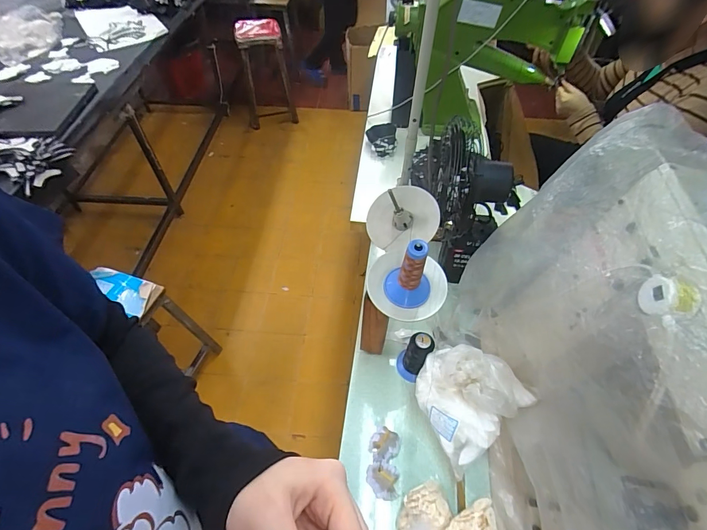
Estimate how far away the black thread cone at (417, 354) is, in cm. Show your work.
Opposite edges: (427, 333), (401, 377)
Actual size ~ 9.5 cm
Size in pixels = sqrt((427 - 401)**2 + (377 - 333)**2) = 51 px
Focal length ~ 380 px
Depth = focal length * actual size / size in pixels = 380 * 9.5 / 51 = 70.8 cm
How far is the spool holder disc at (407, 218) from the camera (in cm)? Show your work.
Opposite edges: (366, 219), (440, 219)
Actual size ~ 12.8 cm
Size in pixels = 440 - 366 = 74 px
Depth = focal length * actual size / size in pixels = 380 * 12.8 / 74 = 65.7 cm
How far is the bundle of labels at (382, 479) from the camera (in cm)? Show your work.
Opposite edges: (382, 463), (382, 500)
Actual size ~ 6.0 cm
Size in pixels = 500 - 463 = 37 px
Depth = focal length * actual size / size in pixels = 380 * 6.0 / 37 = 61.6 cm
